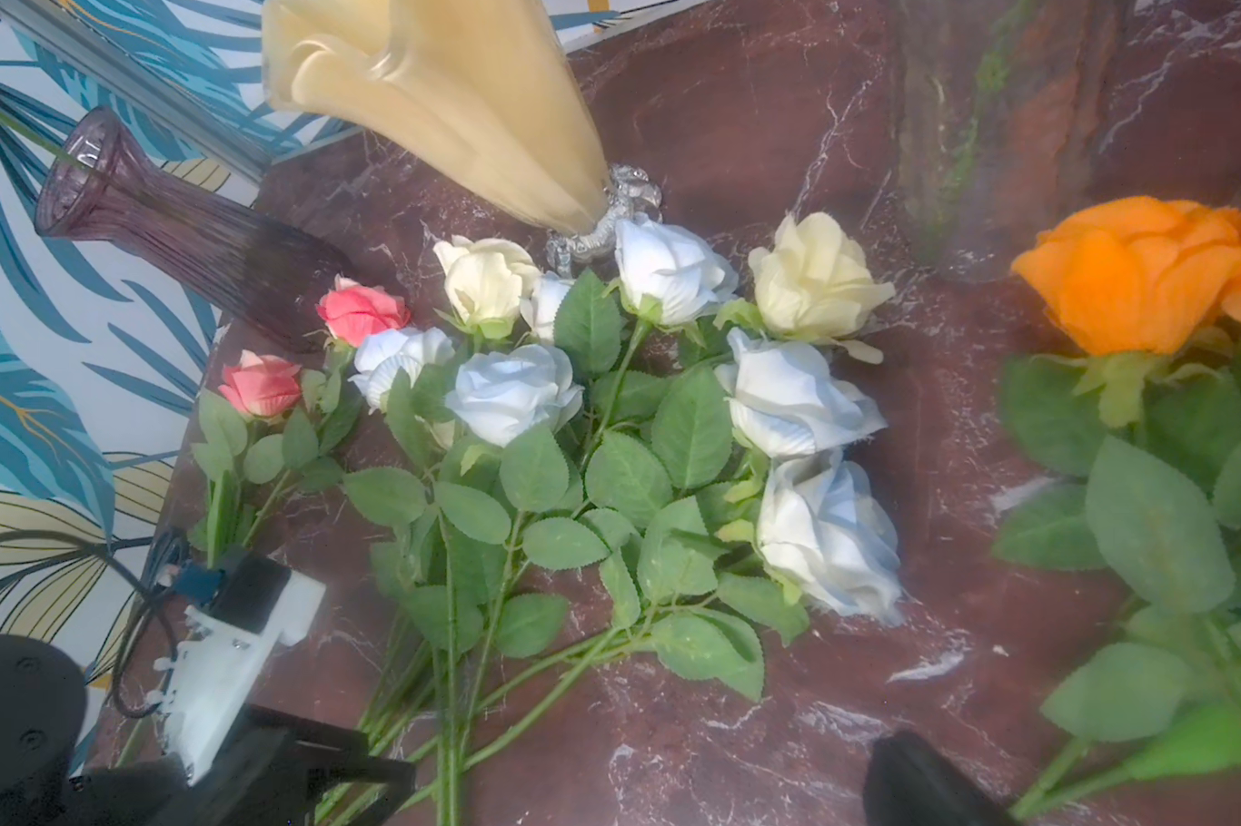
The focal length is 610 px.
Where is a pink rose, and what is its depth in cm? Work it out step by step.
Location: (262, 388)
Endpoints: (224, 378), (300, 394)
Size in pixels = √((300 - 224)² + (394 - 378)²) = 78 px
Real size ≈ 6.7 cm
Distance from the camera = focal length · real size / size in pixels = 610 · 6.7 / 78 = 52.4 cm
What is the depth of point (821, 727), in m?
0.29
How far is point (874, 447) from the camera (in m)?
0.32
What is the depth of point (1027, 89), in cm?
20.9
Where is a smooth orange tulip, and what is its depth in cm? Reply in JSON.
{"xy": [1128, 270], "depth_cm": 23.6}
